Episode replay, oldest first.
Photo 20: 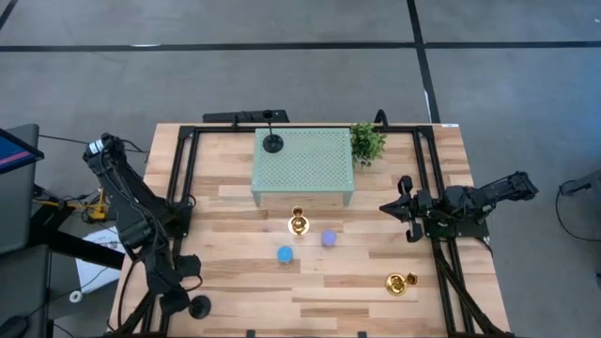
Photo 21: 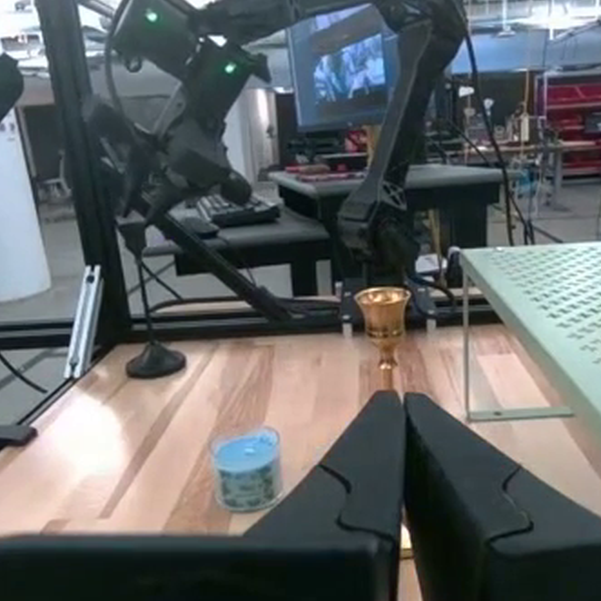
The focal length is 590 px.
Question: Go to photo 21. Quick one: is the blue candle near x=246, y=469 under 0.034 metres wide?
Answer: no

